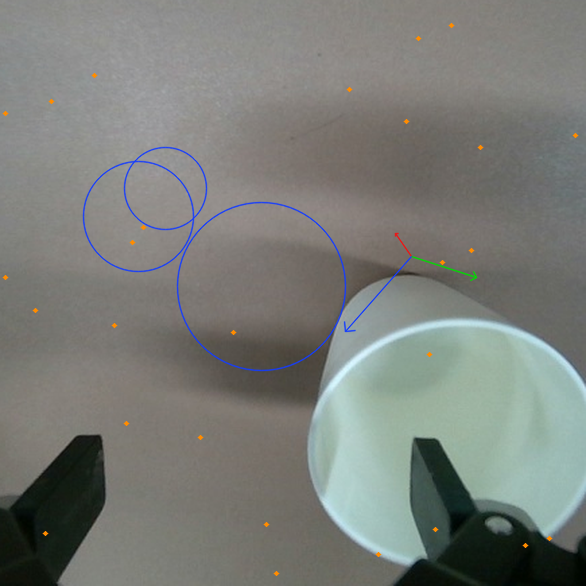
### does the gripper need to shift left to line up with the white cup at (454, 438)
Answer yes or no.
no

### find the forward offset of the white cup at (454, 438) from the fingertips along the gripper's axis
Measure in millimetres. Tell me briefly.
About 30 mm.

